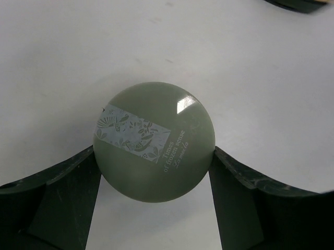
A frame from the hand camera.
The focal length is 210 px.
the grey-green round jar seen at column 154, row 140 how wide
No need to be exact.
I'd estimate 7cm.
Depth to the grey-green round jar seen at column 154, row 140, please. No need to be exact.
About 12cm.
